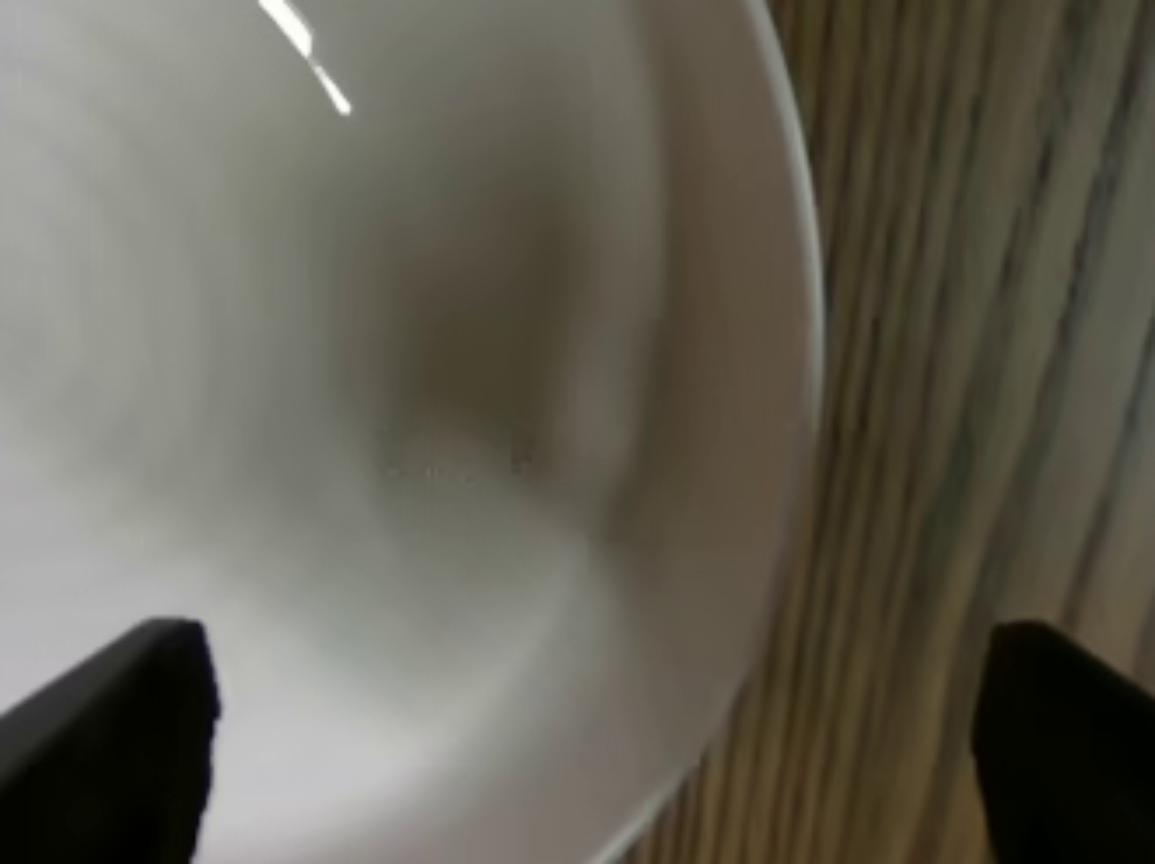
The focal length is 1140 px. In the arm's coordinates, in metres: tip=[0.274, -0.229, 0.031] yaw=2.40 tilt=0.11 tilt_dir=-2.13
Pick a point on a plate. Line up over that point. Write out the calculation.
Plate: pixel (141, 211)
Spot straight below the gripper: (584, 481)
Gap right in the picture ≈ -0.047 m
Gap up in the picture ≈ 0.031 m
Picture right, in the arm's axes = (cos(yaw), sin(yaw)) = (cos(2.40), sin(2.40)) = (-0.737, 0.675)
Picture up, in the arm's axes = (-sin(yaw), cos(yaw)) = (-0.675, -0.737)
Move = gap right × picture right + gap up × picture up = -0.047 × (-0.737, 0.675) + 0.031 × (-0.675, -0.737) = (0.014, -0.055) m
Goal = tip + move = (0.274, -0.229) + (0.014, -0.055) = (0.288, -0.284) m
Distance to move = √(0.014² + (-0.055)²) = 0.057 m
Lined up before moving (within 0.02 m)? 0.057 ≥ 0.02, so no
